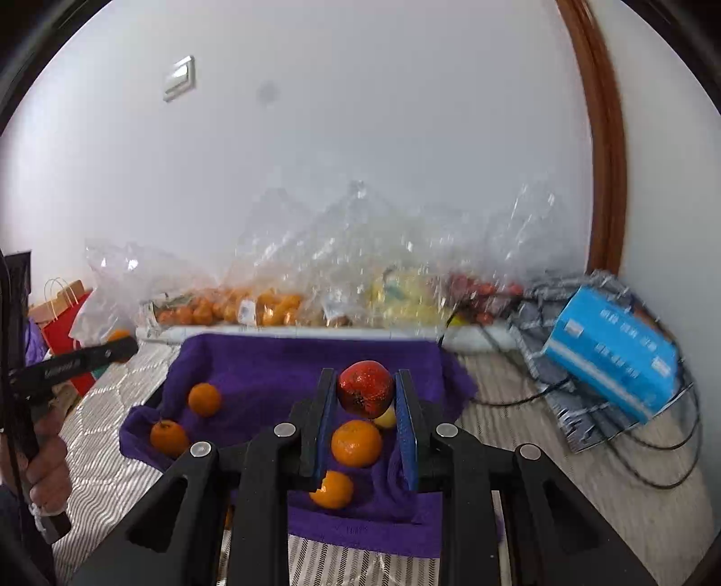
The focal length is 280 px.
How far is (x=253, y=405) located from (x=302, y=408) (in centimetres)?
23.0

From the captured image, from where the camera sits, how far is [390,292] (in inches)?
13.96

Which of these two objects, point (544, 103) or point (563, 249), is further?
point (563, 249)

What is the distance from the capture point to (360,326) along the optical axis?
35.2 cm

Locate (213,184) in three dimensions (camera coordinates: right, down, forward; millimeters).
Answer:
(-287, -231, 432)

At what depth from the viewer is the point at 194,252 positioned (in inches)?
19.70

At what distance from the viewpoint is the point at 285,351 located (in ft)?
1.109

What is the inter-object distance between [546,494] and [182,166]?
0.645 m

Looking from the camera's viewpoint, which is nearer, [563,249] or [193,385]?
[193,385]

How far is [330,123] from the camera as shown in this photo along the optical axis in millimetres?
373

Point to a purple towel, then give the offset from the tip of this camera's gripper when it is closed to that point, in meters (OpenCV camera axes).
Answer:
(271, 374), offset (-0.118, 0.048, 0.195)

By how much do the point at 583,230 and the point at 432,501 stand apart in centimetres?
52.7

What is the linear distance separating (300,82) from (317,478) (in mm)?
506

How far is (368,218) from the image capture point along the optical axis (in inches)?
15.98

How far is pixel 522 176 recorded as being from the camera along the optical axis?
14.82 inches

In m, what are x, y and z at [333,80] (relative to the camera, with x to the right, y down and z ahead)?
(-0.052, -0.362, 0.335)

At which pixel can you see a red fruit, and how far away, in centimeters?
(365, 388), 10.8 centimeters

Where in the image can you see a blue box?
(609, 356)

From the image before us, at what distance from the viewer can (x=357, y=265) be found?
0.397 m

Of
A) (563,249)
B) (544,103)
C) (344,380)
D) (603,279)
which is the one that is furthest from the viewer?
(563,249)

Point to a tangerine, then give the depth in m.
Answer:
(356, 442), 0.199 m
